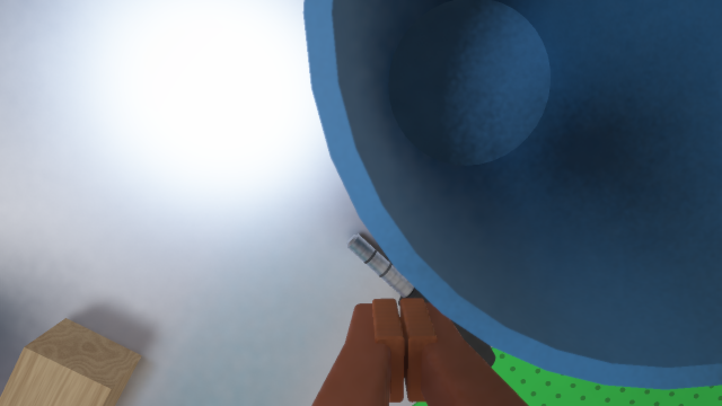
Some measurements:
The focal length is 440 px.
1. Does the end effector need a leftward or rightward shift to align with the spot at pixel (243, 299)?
Left.
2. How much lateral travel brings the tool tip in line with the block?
10.9 cm to the left.
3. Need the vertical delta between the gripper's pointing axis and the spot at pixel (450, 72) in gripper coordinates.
6.9 cm up.
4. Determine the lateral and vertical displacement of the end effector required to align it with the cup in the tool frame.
4.4 cm to the right, then 3.8 cm up.
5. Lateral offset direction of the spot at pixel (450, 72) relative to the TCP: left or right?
Right.
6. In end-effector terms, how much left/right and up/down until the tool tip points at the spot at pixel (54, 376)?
11.5 cm to the left, then 3.3 cm down.
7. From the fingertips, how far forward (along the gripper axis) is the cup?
2.2 cm.
